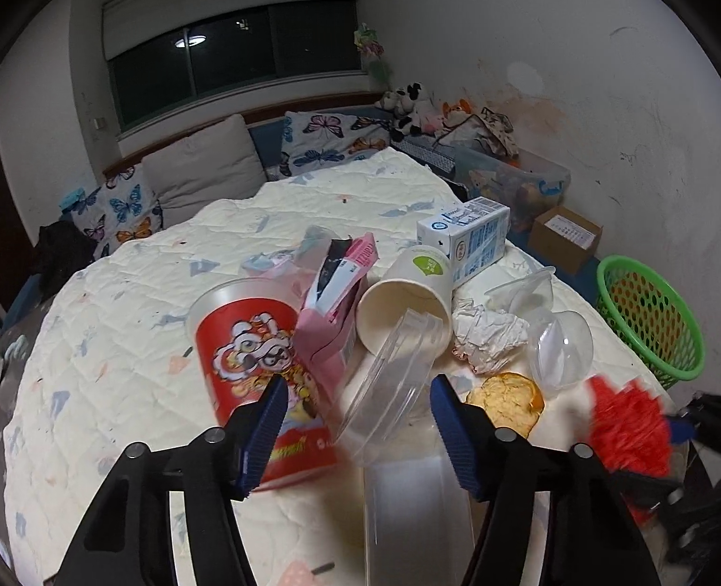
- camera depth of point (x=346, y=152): 1.371 m.
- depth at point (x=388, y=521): 0.127 m.
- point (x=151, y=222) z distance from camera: 1.174 m.
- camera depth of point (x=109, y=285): 0.334 m.
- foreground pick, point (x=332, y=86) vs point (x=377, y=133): Point (x=377, y=133).
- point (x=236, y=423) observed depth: 0.079 m.
